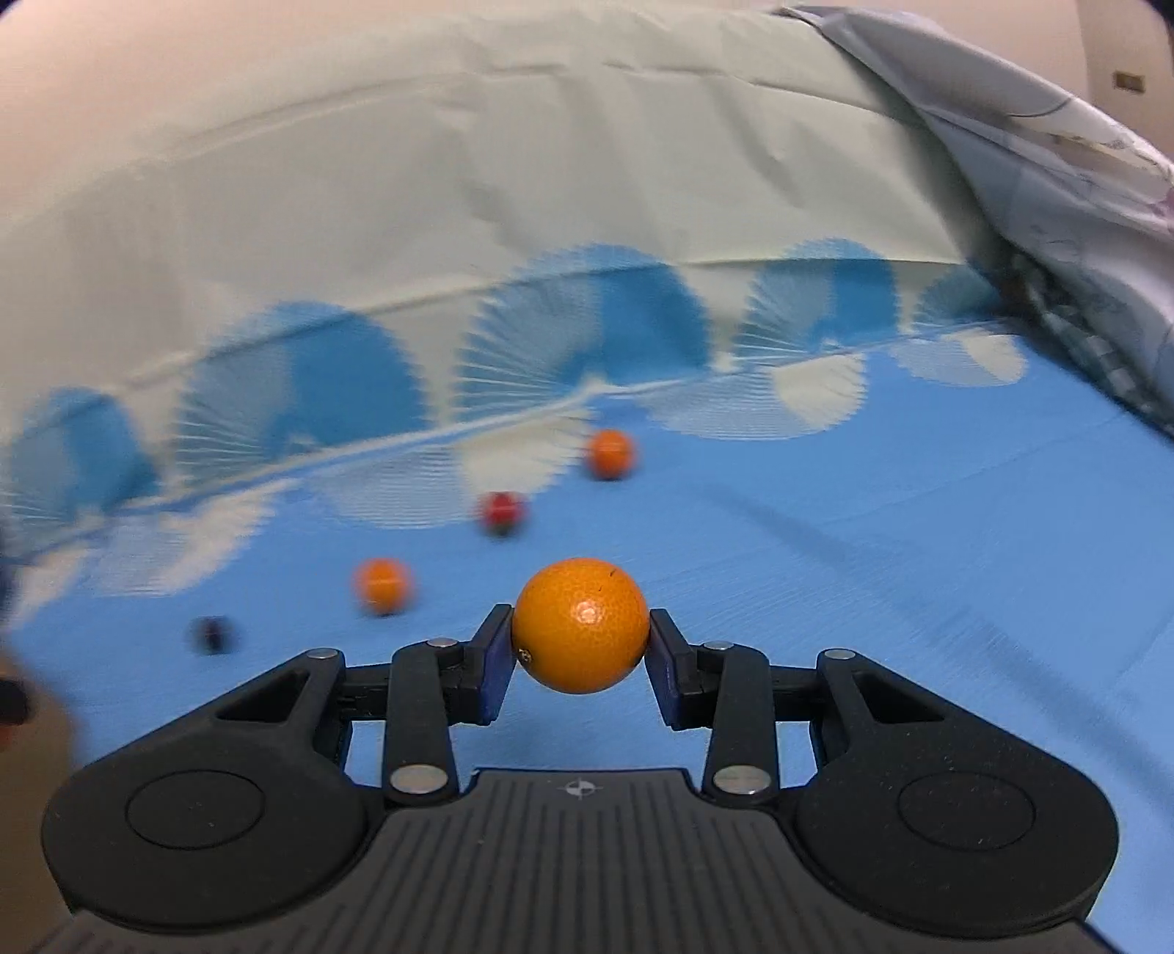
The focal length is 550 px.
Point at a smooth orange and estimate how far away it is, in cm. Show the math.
Pixel: (609, 452)
Edge pixels: (611, 429), (611, 479)
Size in the image = 479 - 429 = 50 px
Physical size ≈ 3.9 cm
Distance = focal length × physical size / size in the image = 550 × 3.9 / 50 = 42.9 cm
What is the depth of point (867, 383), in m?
0.509
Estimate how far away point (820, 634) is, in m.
0.284
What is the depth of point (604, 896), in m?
0.040
